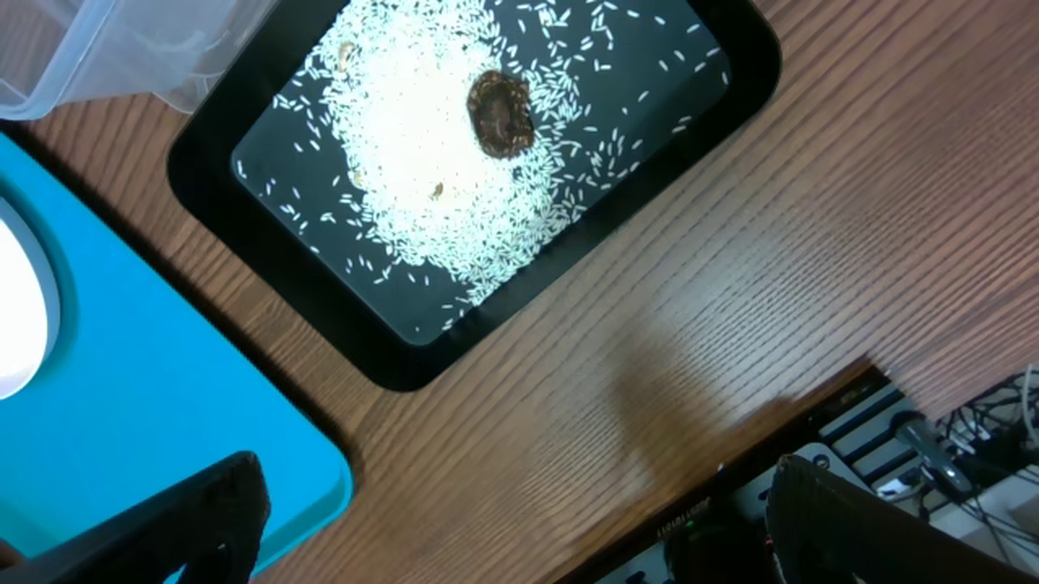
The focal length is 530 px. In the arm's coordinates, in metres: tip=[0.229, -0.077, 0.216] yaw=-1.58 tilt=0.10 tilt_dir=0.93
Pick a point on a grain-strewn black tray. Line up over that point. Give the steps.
Grain-strewn black tray: at (380, 322)
Spot straight below the gripper: (548, 210)
Gap right in the picture ≈ -0.105 m
Gap up in the picture ≈ -0.076 m
Picture right, in the arm's axes = (cos(yaw), sin(yaw)) = (cos(-1.58), sin(-1.58)) = (-0.009, -1.000)
Picture up, in the arm's axes = (-sin(yaw), cos(yaw)) = (1.000, -0.009)
Move = gap right * picture right + gap up * picture up = -0.105 * (-0.009, -1.000) + (-0.076) * (1.000, -0.009) = (-0.075, 0.106) m
New position = tip + move = (0.229, -0.077) + (-0.075, 0.106) = (0.154, 0.029) m
Distance to move = sqrt((-0.075)^2 + 0.106^2) = 0.130 m
Lined up before the move (within 0.02 m)? 0.130 >= 0.02, so no
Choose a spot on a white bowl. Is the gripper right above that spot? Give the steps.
White bowl: at (30, 313)
Spot straight below the gripper: (548, 210)
Gap right in the picture ≈ -0.346 m
Gap up in the picture ≈ -0.077 m
Picture right, in the arm's axes = (cos(yaw), sin(yaw)) = (cos(-1.58), sin(-1.58)) = (-0.009, -1.000)
Picture up, in the arm's axes = (-sin(yaw), cos(yaw)) = (1.000, -0.009)
Move = gap right * picture right + gap up * picture up = -0.346 * (-0.009, -1.000) + (-0.077) * (1.000, -0.009) = (-0.074, 0.347) m
New position = tip + move = (0.229, -0.077) + (-0.074, 0.347) = (0.155, 0.270) m
Distance to move = sqrt((-0.074)^2 + 0.347^2) = 0.355 m
Lined up (within 0.02 m)? 0.355 >= 0.02, so no
